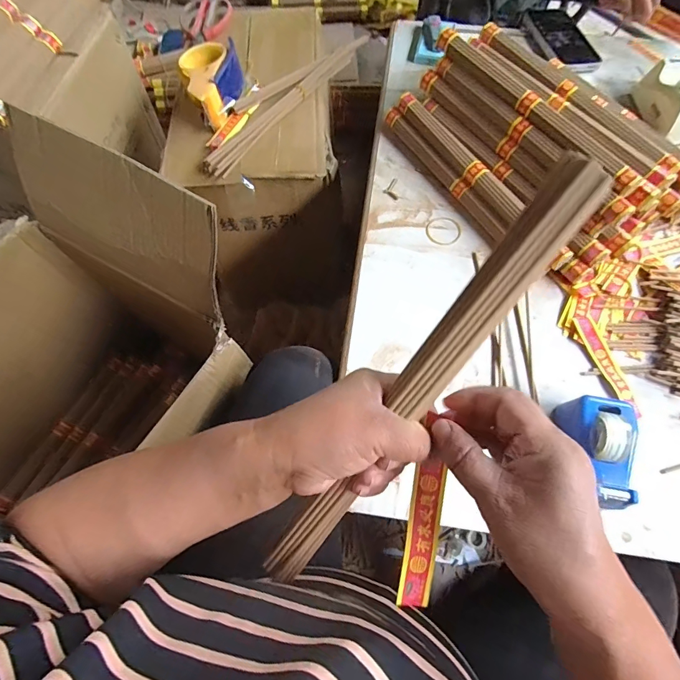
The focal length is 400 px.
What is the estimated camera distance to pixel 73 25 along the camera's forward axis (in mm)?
666

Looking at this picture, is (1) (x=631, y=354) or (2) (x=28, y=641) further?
(1) (x=631, y=354)

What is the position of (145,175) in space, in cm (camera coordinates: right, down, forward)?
(-19.9, -16.7, 40.8)

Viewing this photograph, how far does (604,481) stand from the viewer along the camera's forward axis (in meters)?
0.362

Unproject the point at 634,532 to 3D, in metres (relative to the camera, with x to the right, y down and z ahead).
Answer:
(0.280, 0.184, 0.380)

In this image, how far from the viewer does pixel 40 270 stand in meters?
0.590

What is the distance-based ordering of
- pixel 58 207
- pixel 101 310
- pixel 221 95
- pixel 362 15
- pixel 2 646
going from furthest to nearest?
pixel 362 15, pixel 101 310, pixel 221 95, pixel 58 207, pixel 2 646

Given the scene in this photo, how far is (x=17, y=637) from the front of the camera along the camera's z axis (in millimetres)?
171

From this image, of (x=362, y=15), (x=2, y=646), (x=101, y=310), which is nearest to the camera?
(x=2, y=646)

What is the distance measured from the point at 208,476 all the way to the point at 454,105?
1.797ft

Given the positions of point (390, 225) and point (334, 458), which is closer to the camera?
point (334, 458)

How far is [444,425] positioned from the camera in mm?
234

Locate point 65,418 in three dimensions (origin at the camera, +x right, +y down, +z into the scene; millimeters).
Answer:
(-504, 143, 733)

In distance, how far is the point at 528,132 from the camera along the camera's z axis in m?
0.479

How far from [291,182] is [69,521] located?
1.799ft

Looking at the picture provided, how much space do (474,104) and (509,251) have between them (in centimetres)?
42.1

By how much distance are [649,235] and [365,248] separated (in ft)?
1.197

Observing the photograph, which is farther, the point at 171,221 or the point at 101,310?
the point at 101,310

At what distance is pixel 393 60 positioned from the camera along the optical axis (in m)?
0.658

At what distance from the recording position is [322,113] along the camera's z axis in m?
0.675

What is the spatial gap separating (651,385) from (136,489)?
0.504m

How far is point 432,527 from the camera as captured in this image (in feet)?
0.824

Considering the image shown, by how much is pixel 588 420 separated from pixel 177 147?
67.8 cm
